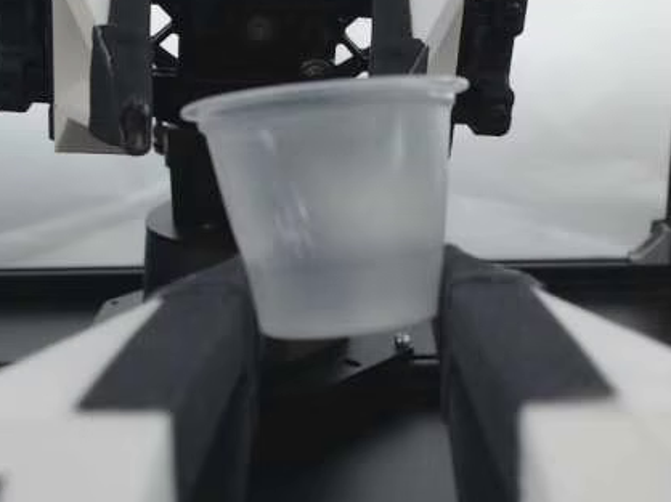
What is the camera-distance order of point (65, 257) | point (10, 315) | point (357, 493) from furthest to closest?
point (65, 257) > point (10, 315) > point (357, 493)

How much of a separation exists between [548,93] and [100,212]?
0.423 m

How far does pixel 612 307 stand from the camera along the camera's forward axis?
2.378 ft

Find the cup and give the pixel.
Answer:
[333,207]

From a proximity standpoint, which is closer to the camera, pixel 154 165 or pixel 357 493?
pixel 357 493

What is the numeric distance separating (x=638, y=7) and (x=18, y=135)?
53.7 centimetres

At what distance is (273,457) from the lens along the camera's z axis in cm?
53.7

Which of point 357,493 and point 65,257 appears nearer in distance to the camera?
point 357,493

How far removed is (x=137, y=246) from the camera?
3.063 feet

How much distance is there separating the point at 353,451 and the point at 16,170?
0.508m

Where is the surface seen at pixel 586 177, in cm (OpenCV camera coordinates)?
(21.4, -6.3, 86.8)

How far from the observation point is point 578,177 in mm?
871

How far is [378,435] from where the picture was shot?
55.5 cm

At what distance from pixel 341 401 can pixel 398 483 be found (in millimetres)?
83

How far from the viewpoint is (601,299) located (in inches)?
29.32

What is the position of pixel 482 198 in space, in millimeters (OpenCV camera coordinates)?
(129, -47, 899)

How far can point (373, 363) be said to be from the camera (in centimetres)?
59.2

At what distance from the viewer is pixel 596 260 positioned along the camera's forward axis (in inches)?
30.78
